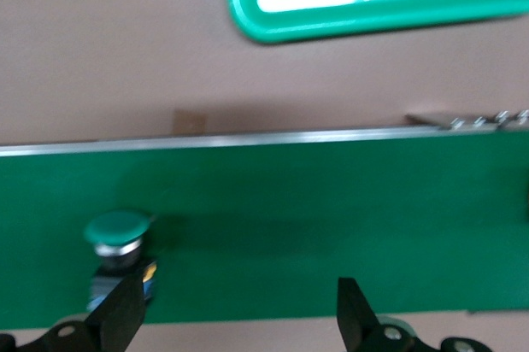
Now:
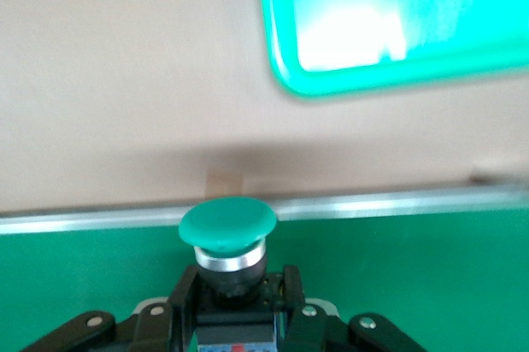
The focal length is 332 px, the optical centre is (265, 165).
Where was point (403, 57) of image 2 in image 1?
[353, 1]
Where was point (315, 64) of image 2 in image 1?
[272, 5]
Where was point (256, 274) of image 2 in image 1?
moved
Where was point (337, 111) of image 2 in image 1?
[291, 51]
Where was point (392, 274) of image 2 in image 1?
[329, 191]
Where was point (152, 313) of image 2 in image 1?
on the gripper
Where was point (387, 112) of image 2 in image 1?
[336, 53]
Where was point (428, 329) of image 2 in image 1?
[357, 236]
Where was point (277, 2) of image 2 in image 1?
out of view
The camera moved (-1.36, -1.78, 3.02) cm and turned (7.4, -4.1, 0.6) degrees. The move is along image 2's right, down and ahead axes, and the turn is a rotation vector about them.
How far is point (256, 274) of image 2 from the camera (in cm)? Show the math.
Match in image 1: it moved, so can't triangulate
Estimated depth ≈ 13.3 cm
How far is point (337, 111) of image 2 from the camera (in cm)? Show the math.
Match in image 1: (291, 51)
Lens distortion: small
With the camera's turn undone = (291, 51) rotated by (-7.4, 4.1, -0.6) degrees = (313, 96)
Shift in x = 313 - 337 = -24 px
Pixels from centre = 313 - 265 = 48 px
Depth = (focal length × move right - pixels from centre × move ahead) / shift = (332 × (-1.36) - 48 × 3.02) / (-24) = (-451.52 - 144.96) / (-24) = -596.48 / (-24) = 24.9 cm
